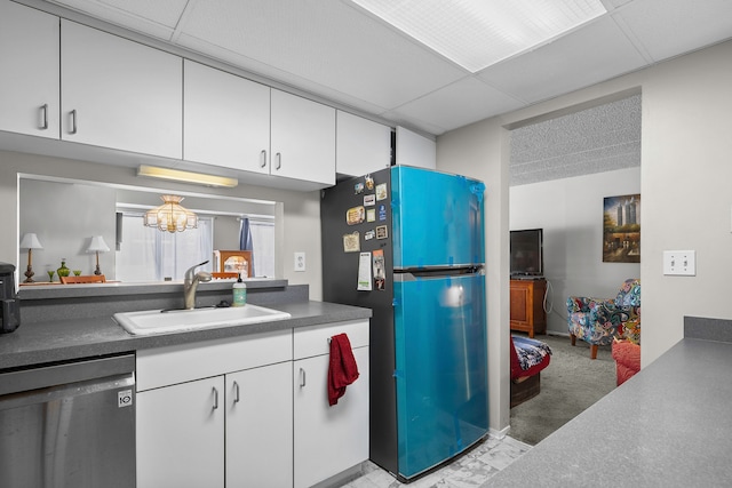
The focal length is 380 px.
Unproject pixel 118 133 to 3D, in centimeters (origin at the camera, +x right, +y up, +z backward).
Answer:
(-101, 45, -155)

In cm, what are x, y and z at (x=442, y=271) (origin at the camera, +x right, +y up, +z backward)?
(44, -16, -222)

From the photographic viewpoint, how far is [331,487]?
6.34 feet

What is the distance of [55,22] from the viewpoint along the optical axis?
1.42 metres

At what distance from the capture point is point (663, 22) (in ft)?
4.99

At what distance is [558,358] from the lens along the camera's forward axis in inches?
177

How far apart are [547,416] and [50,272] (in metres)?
5.04

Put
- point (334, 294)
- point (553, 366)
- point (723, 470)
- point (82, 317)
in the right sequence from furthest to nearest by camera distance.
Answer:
point (553, 366), point (334, 294), point (82, 317), point (723, 470)

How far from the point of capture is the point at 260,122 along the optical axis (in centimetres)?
197

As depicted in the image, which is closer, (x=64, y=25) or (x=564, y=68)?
(x=64, y=25)

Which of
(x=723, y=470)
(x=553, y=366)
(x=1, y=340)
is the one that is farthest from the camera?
(x=553, y=366)

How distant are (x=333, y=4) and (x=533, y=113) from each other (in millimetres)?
1521

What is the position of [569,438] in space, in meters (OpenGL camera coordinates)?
(0.38, -0.37, -0.72)

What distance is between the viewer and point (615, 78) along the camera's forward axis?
2.01 meters

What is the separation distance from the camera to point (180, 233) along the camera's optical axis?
6.59 m

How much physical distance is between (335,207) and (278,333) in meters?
0.99

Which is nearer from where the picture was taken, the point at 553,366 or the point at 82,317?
the point at 82,317

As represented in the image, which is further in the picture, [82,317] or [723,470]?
[82,317]

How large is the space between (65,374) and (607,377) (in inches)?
171

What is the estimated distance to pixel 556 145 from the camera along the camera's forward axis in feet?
13.5

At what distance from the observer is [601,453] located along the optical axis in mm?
667

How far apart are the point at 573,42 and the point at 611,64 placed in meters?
0.34

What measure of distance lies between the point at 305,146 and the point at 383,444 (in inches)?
67.6
